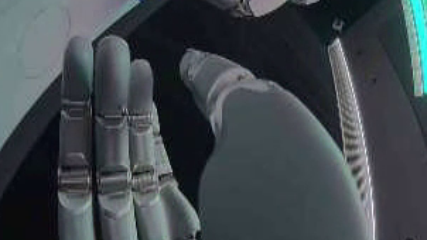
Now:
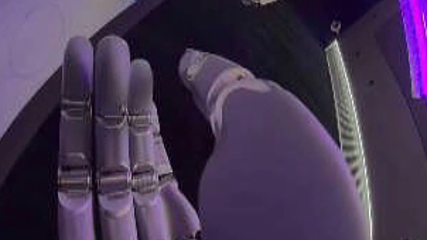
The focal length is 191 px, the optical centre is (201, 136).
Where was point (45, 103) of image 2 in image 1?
[52, 103]
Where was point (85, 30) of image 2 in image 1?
[91, 31]
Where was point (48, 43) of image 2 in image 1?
[55, 43]
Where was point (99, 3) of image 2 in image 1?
[105, 4]
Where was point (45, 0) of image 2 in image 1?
[53, 2]
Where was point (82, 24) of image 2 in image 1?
[88, 25]
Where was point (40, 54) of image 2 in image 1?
[47, 54]
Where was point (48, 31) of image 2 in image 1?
[55, 32]
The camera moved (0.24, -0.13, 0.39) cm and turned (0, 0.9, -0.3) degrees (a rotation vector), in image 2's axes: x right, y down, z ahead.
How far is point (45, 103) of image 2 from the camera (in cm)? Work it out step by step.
Same point in image 1: (52, 103)
Lens distortion: too large to triangulate
Estimated depth ≈ 21.2 cm
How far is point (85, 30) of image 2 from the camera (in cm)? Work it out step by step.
Same point in image 1: (91, 31)
Lens distortion: too large to triangulate
Estimated depth ≈ 19.5 cm
